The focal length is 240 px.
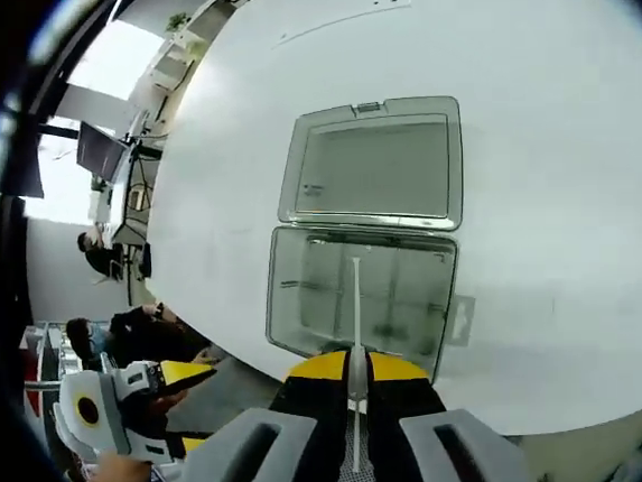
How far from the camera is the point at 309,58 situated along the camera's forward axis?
0.295 m

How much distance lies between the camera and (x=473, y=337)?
160mm

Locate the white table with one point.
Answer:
[555,144]

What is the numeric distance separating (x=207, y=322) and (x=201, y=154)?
33.0 cm

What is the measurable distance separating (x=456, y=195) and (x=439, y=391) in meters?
0.178

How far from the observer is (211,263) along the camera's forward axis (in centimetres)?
36.0

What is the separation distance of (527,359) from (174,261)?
0.602 meters

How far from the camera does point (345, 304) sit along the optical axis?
0.226 m

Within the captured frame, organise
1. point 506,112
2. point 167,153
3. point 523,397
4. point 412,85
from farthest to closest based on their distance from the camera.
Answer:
point 167,153 → point 412,85 → point 506,112 → point 523,397

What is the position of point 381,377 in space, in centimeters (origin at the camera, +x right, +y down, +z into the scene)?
(2.3, 5.6, 8.3)

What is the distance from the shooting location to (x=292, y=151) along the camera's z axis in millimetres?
232

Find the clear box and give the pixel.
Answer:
(359, 296)

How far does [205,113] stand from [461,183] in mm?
558

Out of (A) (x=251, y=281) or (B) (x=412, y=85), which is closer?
(B) (x=412, y=85)

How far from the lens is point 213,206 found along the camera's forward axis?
370 mm

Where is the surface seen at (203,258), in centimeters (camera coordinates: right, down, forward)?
(-20.6, 2.8, 37.5)

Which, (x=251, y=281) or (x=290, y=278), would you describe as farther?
(x=251, y=281)

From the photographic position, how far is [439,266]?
0.598 feet

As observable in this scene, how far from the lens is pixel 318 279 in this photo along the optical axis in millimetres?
245
